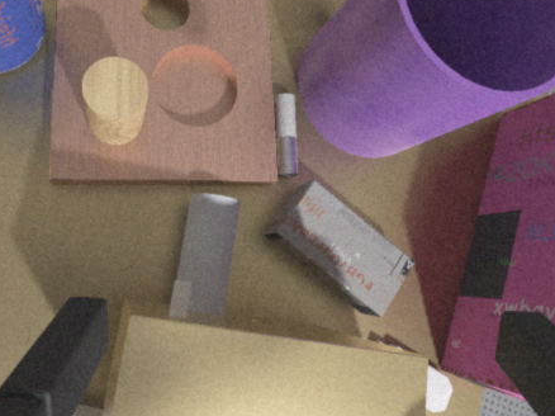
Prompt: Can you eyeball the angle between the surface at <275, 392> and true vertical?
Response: 90 degrees

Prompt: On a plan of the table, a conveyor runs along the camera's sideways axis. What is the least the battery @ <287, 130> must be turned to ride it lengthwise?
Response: 88 degrees

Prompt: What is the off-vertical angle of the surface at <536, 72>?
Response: 1 degree

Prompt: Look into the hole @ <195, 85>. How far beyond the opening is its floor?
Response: 1 cm

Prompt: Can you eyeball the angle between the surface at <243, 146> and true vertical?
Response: 90 degrees

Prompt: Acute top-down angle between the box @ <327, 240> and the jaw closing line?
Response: 36 degrees

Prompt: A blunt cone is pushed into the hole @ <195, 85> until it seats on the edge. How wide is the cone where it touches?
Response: 4 cm

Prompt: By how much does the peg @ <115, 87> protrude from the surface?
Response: 4 cm

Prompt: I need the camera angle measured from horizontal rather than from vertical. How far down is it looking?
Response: 70 degrees

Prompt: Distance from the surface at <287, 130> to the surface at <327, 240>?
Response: 6 cm

